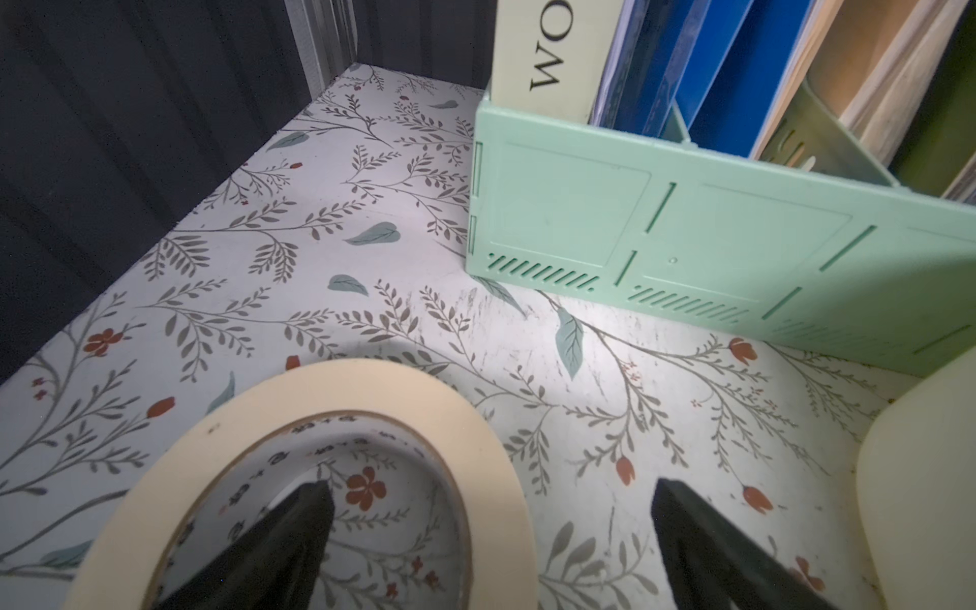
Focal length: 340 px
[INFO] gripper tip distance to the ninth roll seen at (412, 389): 1.7 inches
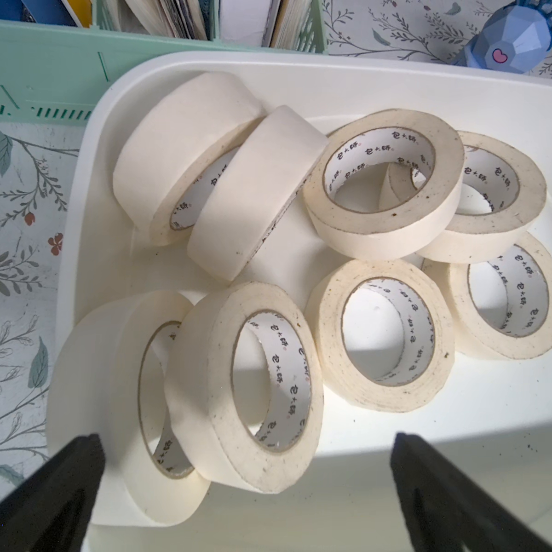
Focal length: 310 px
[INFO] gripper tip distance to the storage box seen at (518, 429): 12.6 inches
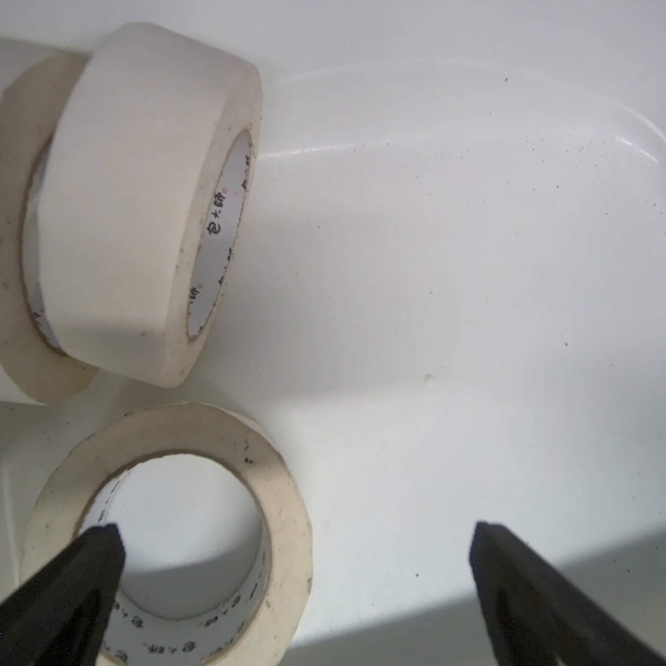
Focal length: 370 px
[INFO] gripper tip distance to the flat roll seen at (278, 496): 2.7 inches
